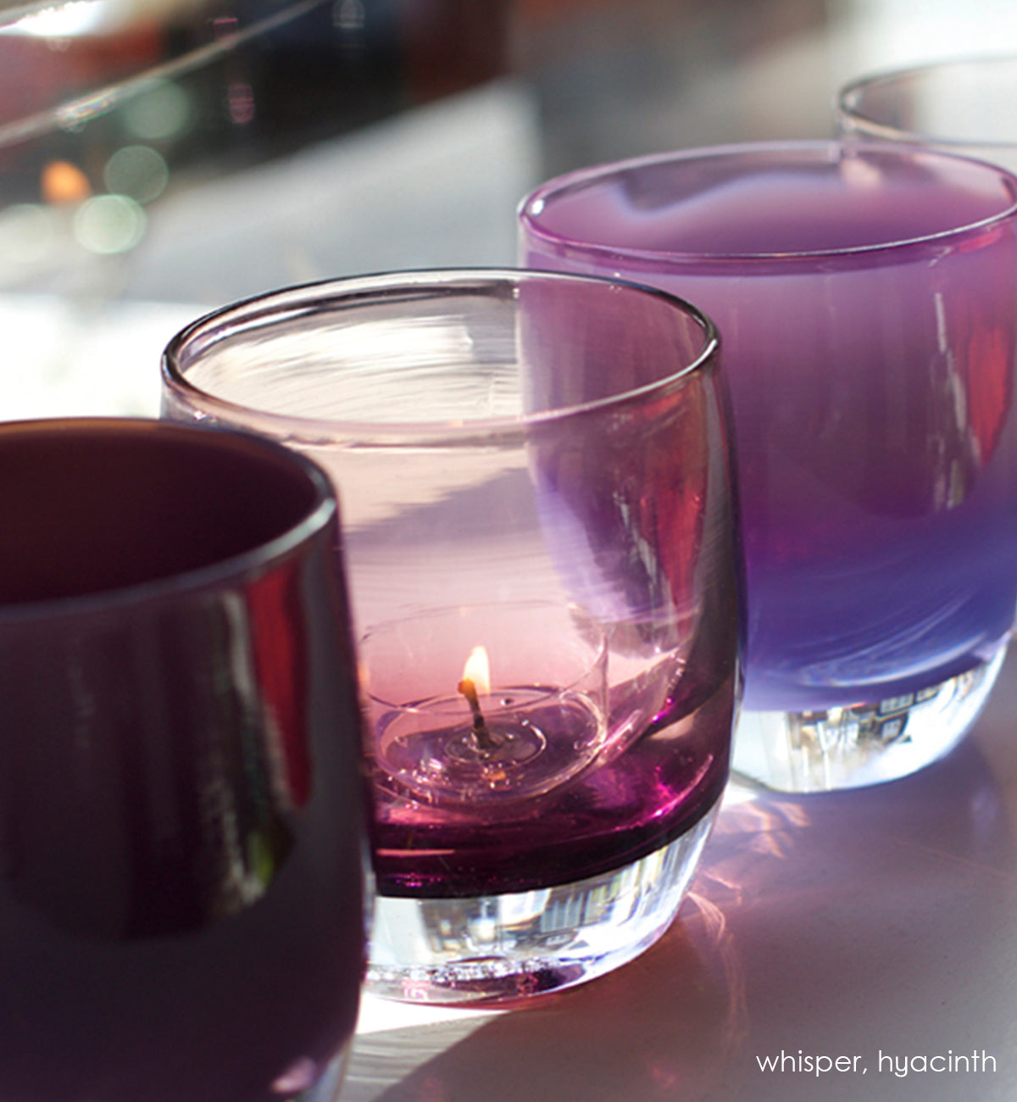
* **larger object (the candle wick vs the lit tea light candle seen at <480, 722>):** lit tea light candle
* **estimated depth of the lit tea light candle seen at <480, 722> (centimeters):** 34.3
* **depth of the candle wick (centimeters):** 34.4
